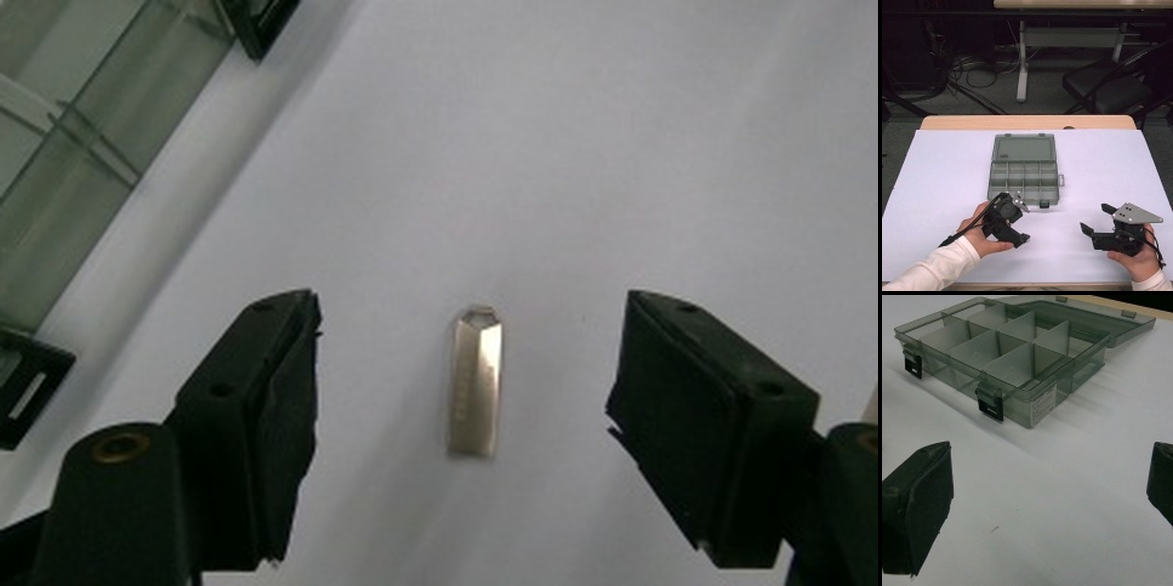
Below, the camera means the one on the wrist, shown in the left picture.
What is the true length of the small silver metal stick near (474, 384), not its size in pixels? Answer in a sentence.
At full length, the small silver metal stick near (474, 384) measures close to 0.038 m.
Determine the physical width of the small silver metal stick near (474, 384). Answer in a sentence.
The true width of the small silver metal stick near (474, 384) is 0.013 m.
